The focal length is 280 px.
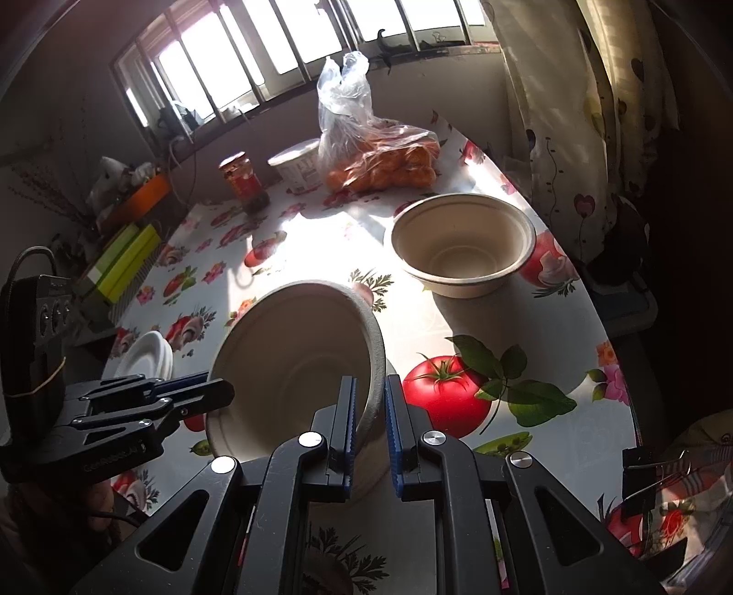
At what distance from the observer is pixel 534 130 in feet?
1.145

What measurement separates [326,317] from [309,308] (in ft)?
0.042

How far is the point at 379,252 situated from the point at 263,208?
373mm

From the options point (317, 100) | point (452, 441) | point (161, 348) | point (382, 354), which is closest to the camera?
point (452, 441)

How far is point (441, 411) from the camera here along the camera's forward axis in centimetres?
18.4

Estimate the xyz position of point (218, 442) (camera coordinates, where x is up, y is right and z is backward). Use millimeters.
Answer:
(-82, -92, -143)

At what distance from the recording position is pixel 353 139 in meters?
0.411

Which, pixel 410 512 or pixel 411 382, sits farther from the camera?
pixel 411 382

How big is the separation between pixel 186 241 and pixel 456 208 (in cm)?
67.5

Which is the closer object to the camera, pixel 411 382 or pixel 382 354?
pixel 382 354

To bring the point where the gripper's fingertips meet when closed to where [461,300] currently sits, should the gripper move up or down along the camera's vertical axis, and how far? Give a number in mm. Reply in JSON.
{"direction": "up", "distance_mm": 45}

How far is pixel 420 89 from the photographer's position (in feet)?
1.686

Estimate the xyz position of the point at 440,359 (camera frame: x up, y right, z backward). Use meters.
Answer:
(-0.038, 0.058, -0.210)

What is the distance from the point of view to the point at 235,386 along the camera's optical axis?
0.174m

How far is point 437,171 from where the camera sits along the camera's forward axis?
422mm

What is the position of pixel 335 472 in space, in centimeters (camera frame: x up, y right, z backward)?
(-4.5, -0.9, -6.9)

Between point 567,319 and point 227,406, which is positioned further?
point 567,319

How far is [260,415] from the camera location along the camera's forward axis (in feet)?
0.570

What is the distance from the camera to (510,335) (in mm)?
202

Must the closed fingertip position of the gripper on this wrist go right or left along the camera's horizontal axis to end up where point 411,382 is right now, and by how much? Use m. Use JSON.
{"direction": "right", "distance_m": 0.033}

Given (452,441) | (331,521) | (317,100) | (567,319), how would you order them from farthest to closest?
(317,100) > (567,319) > (331,521) > (452,441)

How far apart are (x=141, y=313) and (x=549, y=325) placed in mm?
693

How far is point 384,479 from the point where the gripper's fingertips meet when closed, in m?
0.085

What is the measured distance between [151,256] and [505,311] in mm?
889

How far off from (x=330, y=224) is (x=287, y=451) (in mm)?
373

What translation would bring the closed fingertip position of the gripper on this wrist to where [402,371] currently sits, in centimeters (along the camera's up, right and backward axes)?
(-1.1, 2.7, -8.6)

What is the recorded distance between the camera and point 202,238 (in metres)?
0.596
